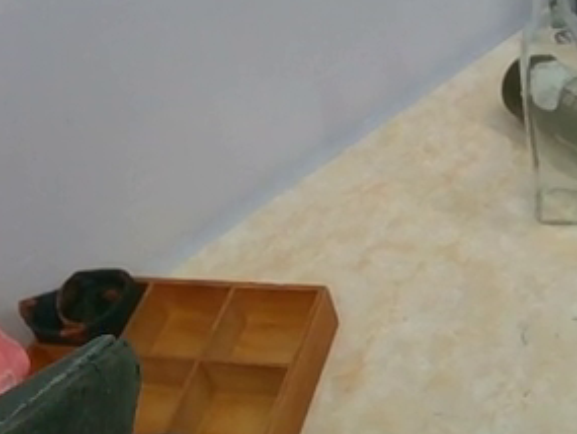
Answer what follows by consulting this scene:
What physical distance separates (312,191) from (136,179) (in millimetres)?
191

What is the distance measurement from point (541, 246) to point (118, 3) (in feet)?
1.441

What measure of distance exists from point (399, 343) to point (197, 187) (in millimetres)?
283

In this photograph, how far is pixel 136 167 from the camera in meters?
0.864

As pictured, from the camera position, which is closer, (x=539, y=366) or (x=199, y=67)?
(x=539, y=366)

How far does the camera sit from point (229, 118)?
2.971ft

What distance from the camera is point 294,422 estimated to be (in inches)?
27.66

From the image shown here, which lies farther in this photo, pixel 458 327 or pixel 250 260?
pixel 250 260

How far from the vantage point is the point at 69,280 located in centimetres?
83.0

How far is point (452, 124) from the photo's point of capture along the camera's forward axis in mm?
978

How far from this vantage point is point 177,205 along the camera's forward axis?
909 millimetres

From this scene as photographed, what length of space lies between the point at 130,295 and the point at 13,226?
0.119 meters

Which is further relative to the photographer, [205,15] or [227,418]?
[205,15]

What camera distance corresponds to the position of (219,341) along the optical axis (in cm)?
77.0

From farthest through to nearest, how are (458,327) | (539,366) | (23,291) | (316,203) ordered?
1. (316,203)
2. (23,291)
3. (458,327)
4. (539,366)

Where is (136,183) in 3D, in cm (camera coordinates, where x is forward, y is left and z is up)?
(87.1, 14.4, 3.2)

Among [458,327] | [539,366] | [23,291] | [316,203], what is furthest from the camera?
[316,203]

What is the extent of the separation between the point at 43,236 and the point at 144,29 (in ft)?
0.691

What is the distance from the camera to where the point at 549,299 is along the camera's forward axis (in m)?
0.747

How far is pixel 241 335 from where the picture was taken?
79.6 cm

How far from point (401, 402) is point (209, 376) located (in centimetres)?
16.5

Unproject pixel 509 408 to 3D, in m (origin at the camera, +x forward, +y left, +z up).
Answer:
(0.676, -0.175, -0.152)

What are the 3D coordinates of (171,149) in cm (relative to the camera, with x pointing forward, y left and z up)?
(87.9, 11.2, 6.6)
